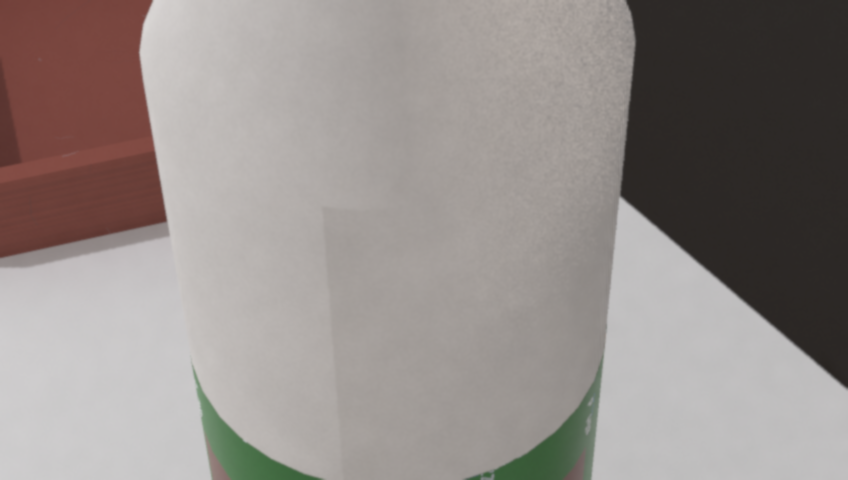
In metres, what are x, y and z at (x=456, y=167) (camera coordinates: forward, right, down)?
(0.277, 0.005, -0.012)

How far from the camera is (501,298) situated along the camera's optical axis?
30.1 cm

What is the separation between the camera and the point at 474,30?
0.27 m

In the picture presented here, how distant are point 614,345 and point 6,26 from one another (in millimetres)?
275

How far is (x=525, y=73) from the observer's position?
0.913 feet

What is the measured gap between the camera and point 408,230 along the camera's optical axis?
0.28 metres

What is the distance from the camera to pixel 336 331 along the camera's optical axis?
0.30 metres

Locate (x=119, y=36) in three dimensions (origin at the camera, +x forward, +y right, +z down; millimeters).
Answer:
(664, -117, -78)

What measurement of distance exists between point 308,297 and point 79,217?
306mm

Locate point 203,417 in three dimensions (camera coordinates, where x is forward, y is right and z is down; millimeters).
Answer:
(364, -47, 37)

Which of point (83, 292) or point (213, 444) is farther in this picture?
point (83, 292)

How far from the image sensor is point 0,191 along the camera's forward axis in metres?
0.57

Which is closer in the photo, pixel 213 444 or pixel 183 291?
pixel 183 291

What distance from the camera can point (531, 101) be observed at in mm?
280

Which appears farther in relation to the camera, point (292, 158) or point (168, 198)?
point (168, 198)

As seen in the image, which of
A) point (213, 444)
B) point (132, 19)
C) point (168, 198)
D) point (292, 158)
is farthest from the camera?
point (132, 19)

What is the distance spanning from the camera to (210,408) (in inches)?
13.82

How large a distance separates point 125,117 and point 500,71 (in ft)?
1.24

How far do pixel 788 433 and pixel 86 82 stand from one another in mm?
289

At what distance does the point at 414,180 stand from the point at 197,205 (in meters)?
0.04

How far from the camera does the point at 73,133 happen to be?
0.63m

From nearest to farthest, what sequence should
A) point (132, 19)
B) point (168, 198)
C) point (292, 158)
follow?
point (292, 158) → point (168, 198) → point (132, 19)

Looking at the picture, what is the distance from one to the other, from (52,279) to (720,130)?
1.625 feet
